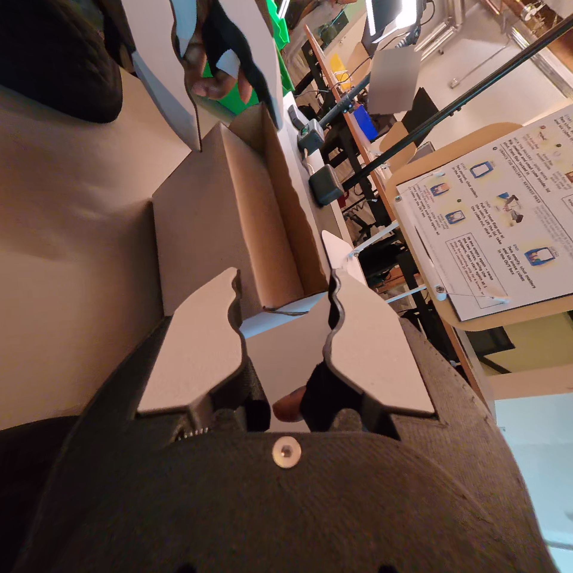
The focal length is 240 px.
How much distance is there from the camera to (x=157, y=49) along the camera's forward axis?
5.48 inches

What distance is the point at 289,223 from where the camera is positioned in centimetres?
18.2

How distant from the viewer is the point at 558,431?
10.025ft

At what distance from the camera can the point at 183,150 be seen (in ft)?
0.984

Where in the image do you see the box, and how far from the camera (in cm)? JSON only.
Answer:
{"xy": [198, 223], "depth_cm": 17.9}

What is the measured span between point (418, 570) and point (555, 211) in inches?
21.25

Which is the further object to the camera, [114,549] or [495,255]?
[495,255]

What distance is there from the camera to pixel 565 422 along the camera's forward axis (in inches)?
119.41

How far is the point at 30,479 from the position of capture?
109mm

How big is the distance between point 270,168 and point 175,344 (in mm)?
171

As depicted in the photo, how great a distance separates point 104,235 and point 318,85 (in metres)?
2.991

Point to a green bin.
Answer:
[237, 105]

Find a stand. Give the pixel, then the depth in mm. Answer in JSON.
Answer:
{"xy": [496, 235], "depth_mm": 397}

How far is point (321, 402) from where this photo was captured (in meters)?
0.183

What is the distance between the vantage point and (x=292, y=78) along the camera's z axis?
328.8 cm

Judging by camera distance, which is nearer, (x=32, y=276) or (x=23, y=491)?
(x=23, y=491)

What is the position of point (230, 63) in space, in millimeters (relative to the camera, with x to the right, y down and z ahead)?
(-45, -176, 190)

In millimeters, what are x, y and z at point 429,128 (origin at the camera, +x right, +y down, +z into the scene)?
(795, -882, 1341)

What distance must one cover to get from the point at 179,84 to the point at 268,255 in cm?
11.6

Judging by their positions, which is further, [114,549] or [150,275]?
[150,275]
